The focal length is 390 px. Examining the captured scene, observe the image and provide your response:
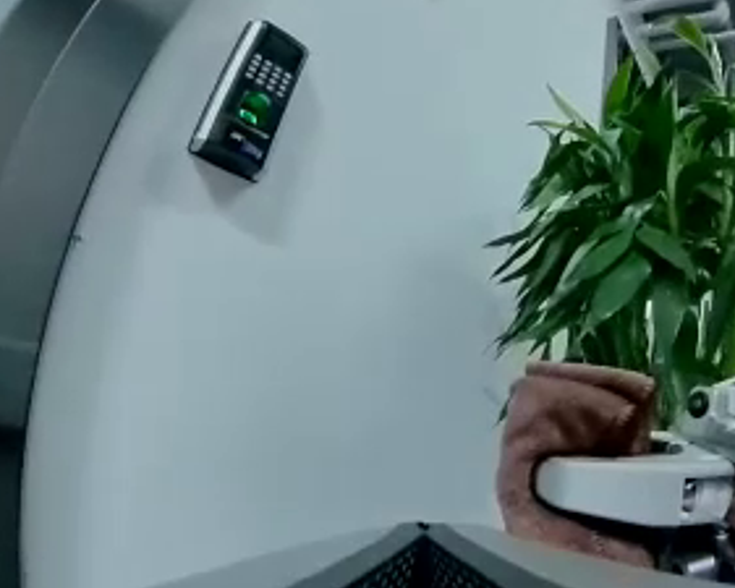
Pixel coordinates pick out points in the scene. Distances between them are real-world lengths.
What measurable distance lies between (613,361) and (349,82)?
0.610 metres

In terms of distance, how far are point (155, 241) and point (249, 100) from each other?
0.616 ft

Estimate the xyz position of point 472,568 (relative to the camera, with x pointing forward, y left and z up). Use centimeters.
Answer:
(7.5, -2.3, -6.3)

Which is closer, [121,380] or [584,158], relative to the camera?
[121,380]

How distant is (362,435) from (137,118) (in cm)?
49.8

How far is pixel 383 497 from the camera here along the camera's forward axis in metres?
0.588

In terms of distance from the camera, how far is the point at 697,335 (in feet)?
1.121

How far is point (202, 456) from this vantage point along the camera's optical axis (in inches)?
16.82

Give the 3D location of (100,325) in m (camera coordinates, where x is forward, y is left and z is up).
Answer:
(0.372, 0.272, -0.027)

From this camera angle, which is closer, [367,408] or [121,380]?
[121,380]

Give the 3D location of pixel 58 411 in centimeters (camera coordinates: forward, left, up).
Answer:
(34.0, 31.1, -10.8)

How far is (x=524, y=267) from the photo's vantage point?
27.70 inches

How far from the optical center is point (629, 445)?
6.36 inches

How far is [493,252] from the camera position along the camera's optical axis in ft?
2.530

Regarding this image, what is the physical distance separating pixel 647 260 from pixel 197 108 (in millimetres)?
561

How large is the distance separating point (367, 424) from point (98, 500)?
0.365 m

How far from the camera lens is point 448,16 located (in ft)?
2.274

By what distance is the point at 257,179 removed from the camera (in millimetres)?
478

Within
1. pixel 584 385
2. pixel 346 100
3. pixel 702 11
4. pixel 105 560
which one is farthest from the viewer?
pixel 702 11

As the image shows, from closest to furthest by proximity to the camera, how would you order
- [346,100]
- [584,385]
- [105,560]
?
[584,385]
[105,560]
[346,100]

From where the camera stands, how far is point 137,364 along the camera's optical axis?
15.44 inches

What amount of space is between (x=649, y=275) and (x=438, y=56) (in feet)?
1.774

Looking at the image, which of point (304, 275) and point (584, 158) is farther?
point (584, 158)
